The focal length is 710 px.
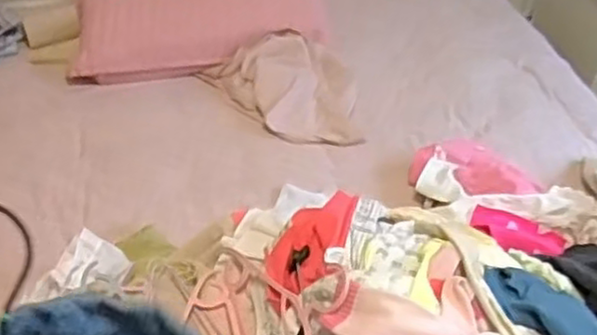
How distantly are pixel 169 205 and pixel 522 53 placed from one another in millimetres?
997

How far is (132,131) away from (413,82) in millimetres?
685

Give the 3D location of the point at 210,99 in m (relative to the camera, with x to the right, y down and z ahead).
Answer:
(-0.211, -0.158, 1.674)

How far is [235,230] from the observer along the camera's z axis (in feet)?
3.784

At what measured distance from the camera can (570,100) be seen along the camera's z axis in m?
1.741

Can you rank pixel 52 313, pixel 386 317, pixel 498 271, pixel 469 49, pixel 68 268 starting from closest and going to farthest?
pixel 52 313 → pixel 386 317 → pixel 498 271 → pixel 68 268 → pixel 469 49

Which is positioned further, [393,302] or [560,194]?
[560,194]

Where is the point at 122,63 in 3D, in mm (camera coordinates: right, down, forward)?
(-423, -246, 1691)

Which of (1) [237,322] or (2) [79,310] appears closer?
(2) [79,310]

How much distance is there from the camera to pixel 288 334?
92.7 cm

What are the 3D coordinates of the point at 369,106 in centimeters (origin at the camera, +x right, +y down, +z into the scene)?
(15.7, -13.5, 166.5)

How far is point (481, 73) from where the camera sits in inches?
71.63

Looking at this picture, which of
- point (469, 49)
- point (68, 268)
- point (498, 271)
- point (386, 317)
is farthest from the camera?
point (469, 49)

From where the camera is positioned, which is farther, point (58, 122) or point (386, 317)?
point (58, 122)

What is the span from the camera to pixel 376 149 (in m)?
1.571

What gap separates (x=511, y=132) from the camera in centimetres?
164.5

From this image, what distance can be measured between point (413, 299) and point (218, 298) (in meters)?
0.317

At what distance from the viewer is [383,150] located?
1575 mm

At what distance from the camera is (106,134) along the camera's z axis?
1578mm

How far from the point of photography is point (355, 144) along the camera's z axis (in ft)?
5.146

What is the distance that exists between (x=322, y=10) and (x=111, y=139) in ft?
2.335

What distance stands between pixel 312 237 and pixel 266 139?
0.626 metres

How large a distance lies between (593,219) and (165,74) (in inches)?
39.06
